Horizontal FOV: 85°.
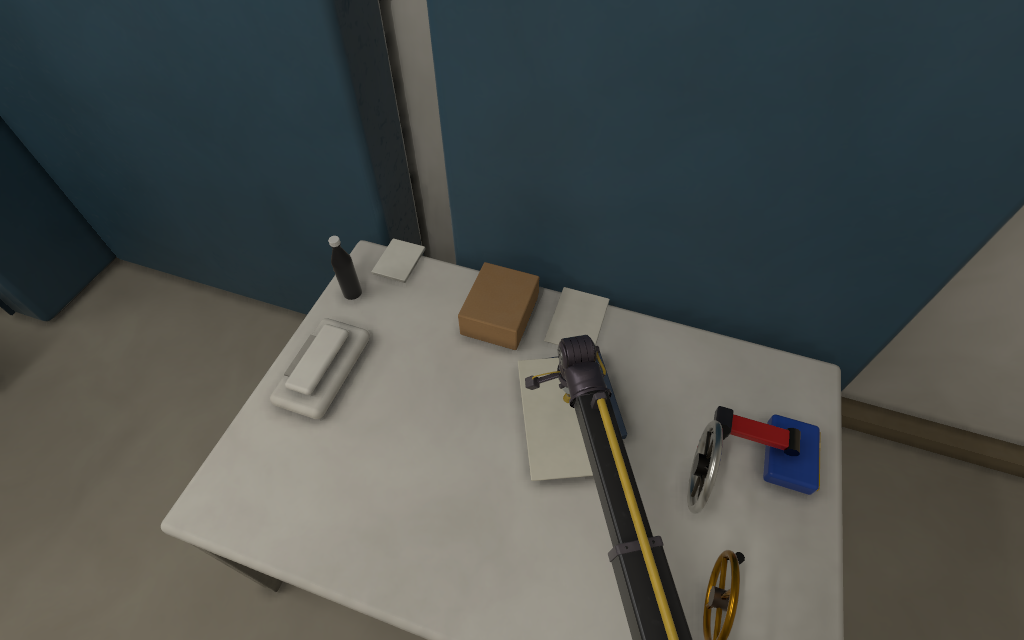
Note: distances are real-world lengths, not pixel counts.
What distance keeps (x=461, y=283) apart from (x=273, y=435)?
70.6 centimetres

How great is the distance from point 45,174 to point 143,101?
995 mm

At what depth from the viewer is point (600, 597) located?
1.250 m

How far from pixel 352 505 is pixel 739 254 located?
3.910 feet

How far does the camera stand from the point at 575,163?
4.747ft

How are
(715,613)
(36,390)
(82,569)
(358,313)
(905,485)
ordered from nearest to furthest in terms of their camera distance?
(715,613) → (358,313) → (82,569) → (905,485) → (36,390)

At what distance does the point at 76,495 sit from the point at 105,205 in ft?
3.978

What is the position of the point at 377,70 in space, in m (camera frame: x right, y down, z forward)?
(-0.389, -0.721, 1.614)

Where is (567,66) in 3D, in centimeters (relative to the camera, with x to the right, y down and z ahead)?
(12.4, -56.8, 125.1)

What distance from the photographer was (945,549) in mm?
2023

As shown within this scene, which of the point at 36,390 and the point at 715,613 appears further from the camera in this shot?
the point at 36,390

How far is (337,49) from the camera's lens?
142.7 cm

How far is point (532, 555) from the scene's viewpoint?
1.302m

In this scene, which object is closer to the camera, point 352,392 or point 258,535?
point 258,535

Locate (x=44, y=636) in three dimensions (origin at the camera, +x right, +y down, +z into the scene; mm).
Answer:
(-1545, 1046, 1845)

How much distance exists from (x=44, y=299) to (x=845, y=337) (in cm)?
322.4

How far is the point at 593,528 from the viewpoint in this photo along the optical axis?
1339 mm

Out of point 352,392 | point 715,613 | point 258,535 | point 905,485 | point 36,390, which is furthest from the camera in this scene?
point 36,390

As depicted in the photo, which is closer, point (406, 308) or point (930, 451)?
point (406, 308)

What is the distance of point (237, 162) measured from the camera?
6.240 feet

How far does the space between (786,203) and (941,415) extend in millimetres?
1493

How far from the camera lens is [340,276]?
1.657m

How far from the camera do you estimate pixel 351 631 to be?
1.858 meters
